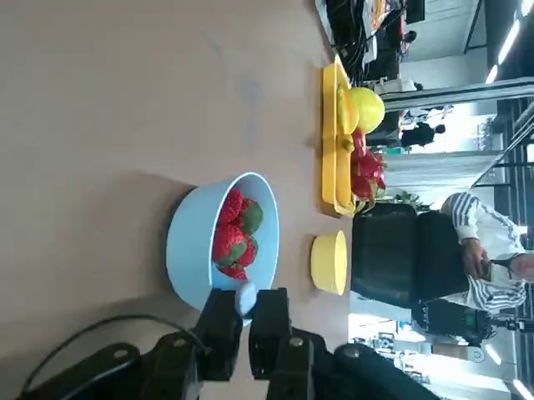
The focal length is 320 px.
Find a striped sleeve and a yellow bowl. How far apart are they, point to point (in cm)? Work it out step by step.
Striped sleeve: pixel (465, 208), depth ≈ 139.7 cm
Yellow bowl: pixel (329, 249), depth ≈ 55.6 cm
Offset across the image ≈ 75.6 cm
Depth offset = 139.7 − 55.6 = 84.1 cm
Straight-line distance = √(offset across the image² + depth offset²) = √(75.6² + 84.1²) = 113.1 cm
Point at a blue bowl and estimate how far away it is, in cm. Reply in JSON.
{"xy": [193, 274], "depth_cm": 20.6}
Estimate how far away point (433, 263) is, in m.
1.374
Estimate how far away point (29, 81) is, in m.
0.150
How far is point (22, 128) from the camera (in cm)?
14.7
